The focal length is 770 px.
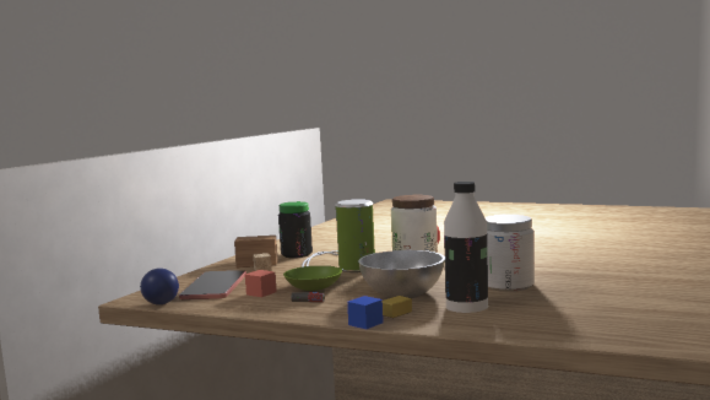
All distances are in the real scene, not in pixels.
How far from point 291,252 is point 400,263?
310mm

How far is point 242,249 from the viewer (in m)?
1.444

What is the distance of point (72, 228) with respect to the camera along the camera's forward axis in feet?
4.831

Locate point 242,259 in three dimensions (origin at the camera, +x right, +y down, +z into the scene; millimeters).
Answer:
(-207, 111, 1447)

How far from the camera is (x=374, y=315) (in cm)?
105.1

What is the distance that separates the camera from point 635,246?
1.457 metres

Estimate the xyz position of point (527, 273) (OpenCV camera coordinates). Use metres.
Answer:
(0.270, 0.114, 1.183)

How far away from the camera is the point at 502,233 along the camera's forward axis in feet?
3.845

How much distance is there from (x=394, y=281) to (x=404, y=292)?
0.027m

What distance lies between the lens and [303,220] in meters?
1.497

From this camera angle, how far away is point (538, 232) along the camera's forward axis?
163.5 centimetres

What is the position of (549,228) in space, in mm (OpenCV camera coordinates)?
(430, 63, 1670)

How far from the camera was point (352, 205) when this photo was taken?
134.4 centimetres

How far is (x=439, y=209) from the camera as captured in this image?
2.004 meters

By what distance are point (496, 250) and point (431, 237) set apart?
8.39 inches
